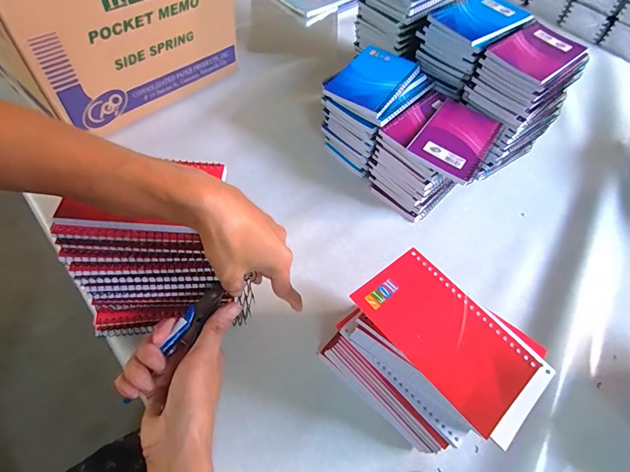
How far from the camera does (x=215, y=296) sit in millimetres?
344

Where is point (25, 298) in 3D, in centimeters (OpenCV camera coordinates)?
(-99.9, 21.7, 128.4)

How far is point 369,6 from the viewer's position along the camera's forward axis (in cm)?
56.8

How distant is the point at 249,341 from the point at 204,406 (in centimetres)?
11.7

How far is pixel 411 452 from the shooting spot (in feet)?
1.189

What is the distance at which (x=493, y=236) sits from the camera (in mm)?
527

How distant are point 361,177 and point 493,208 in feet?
0.663

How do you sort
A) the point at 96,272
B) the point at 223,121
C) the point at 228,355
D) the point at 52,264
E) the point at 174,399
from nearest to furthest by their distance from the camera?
the point at 174,399 < the point at 96,272 < the point at 228,355 < the point at 223,121 < the point at 52,264

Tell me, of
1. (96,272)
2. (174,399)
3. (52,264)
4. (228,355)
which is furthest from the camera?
(52,264)

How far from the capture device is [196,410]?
28.8cm

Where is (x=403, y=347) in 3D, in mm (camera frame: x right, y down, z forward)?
(65, 82, 274)

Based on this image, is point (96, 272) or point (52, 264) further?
point (52, 264)

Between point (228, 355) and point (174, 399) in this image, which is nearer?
point (174, 399)

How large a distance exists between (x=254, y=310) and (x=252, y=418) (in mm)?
110

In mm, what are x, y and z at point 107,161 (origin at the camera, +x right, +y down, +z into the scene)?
(-127, -45, 226)

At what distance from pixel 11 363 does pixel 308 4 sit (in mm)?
1351

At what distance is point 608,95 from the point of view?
755 millimetres

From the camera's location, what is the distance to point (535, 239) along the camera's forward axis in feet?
1.726

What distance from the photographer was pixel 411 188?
0.490 m

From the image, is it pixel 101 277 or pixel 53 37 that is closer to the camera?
pixel 101 277

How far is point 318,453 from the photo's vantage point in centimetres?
35.6

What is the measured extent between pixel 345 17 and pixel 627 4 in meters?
0.610

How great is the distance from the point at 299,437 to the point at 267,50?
675 mm
